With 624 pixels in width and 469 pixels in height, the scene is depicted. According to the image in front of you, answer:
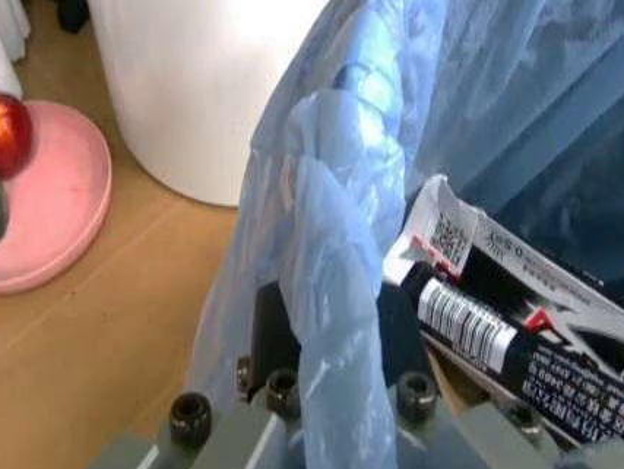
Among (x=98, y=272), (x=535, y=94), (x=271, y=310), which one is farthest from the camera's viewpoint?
(x=98, y=272)

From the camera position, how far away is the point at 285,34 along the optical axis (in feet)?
1.415

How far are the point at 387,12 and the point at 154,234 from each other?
0.467m

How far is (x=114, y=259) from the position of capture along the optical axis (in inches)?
20.68

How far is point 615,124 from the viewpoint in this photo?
20.1 cm

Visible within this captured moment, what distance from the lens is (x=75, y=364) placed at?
0.465 meters

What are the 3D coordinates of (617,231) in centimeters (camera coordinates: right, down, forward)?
(13.4, -0.1, 21.6)

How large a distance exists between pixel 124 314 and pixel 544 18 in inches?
17.37

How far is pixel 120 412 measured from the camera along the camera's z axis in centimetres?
44.8

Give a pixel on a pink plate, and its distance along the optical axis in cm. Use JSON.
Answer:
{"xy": [62, 205], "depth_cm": 53.3}

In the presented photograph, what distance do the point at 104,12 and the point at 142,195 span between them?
0.538ft

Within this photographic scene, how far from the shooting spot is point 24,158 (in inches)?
21.32

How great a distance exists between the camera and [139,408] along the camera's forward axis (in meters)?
0.453

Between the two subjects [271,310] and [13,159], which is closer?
[271,310]

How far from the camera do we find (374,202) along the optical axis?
110 mm

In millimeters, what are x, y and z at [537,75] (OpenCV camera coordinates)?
(91, -48, 201)

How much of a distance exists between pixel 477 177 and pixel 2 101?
517 mm

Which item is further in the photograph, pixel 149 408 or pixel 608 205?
pixel 149 408

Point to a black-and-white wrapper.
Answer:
(551, 341)
